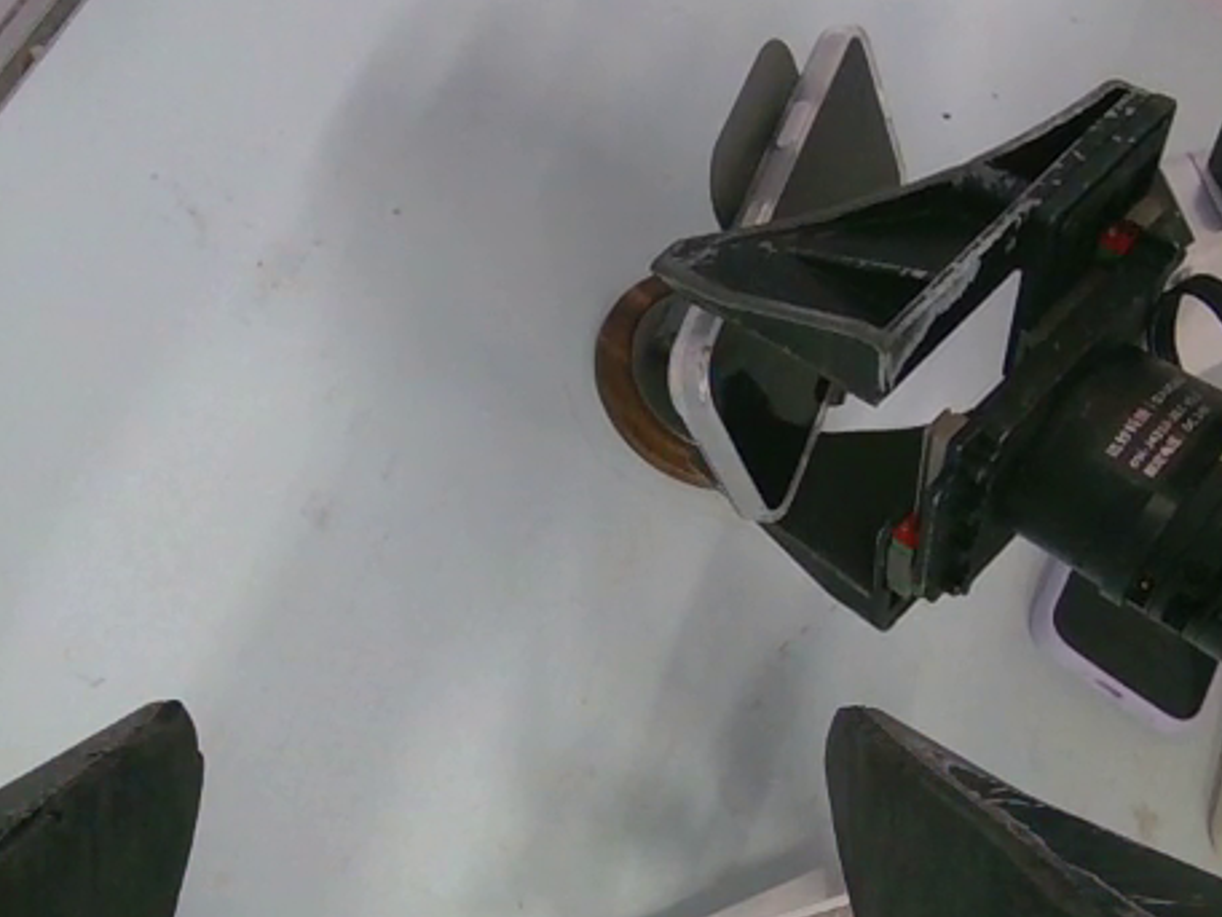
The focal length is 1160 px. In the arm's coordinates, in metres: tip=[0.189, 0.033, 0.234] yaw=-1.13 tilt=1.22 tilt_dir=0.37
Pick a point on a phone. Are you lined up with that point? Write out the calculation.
Phone: pixel (1100, 636)
Spot straight below the gripper: (357, 892)
Gap right in the image ≈ 0.280 m
Gap up in the image ≈ 0.099 m
Image right, in the arm's axes = (cos(yaw), sin(yaw)) = (cos(-1.13), sin(-1.13)) = (0.427, -0.904)
Image up, in the arm's axes = (-sin(yaw), cos(yaw)) = (0.904, 0.427)
Move = gap right · image right + gap up · image up = 0.280 · (0.427, -0.904) + 0.099 · (0.904, 0.427) = (0.209, -0.211) m
Target = tip + move = (0.189, 0.033) + (0.209, -0.211) = (0.398, -0.178) m
Distance to move = √(0.209² + (-0.211)²) = 0.297 m
Lined up (within 0.02 m)? 0.297 ≥ 0.02, so no
